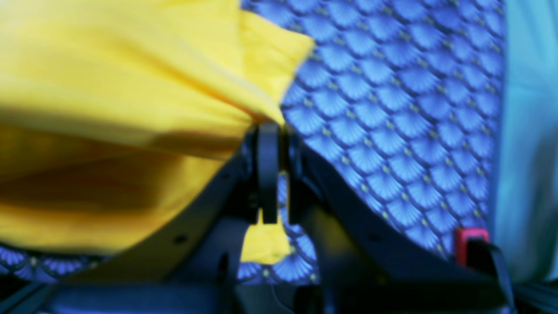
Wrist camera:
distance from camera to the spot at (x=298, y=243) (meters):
0.193
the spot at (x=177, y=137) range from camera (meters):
0.135
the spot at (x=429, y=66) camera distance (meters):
0.217
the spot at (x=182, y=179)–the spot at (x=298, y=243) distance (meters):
0.103
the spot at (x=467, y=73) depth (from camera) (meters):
0.224
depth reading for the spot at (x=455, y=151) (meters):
0.224
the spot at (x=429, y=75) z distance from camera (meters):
0.217
